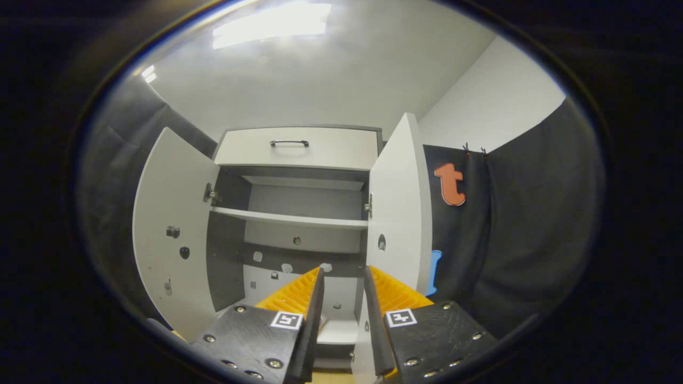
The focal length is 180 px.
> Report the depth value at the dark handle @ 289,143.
44cm
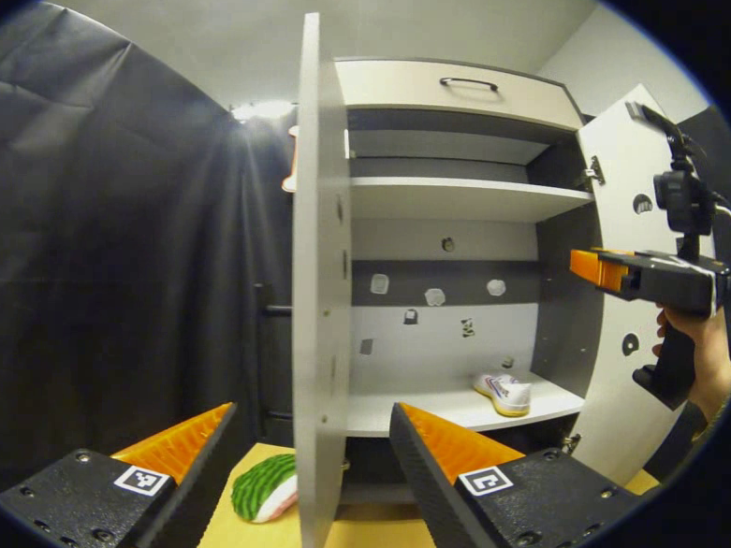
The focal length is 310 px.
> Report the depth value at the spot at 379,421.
48cm
